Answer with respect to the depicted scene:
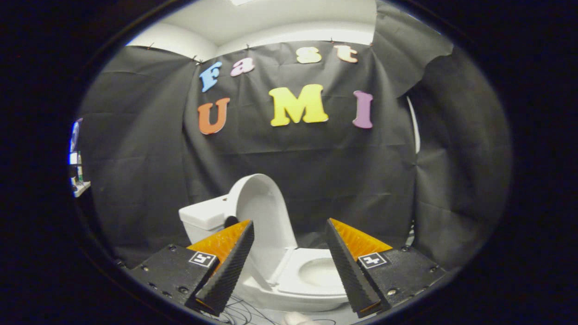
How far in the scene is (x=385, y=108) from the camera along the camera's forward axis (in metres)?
0.837

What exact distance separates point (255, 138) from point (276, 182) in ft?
1.306

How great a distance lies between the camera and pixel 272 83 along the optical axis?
98.6cm

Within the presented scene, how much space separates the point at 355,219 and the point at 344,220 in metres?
0.084

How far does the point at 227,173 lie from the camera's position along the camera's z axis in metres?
1.123

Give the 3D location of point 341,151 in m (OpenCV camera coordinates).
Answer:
(0.357, -0.089, 0.972)

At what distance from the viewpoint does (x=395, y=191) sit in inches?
33.60

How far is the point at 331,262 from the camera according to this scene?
1.418 ft

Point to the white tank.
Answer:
(205, 217)

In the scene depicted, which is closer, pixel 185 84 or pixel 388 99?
pixel 388 99

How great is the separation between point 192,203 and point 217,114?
1014 mm

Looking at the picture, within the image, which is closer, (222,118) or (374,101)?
(374,101)

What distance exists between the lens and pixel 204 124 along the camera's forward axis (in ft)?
3.632

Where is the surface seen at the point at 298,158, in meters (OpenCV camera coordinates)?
(0.065, -0.031, 1.030)

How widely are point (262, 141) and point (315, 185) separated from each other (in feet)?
1.705

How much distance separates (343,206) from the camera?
100.4 centimetres

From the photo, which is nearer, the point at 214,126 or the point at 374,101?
the point at 374,101

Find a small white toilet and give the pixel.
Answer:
(293, 278)

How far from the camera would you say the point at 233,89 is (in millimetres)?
1049
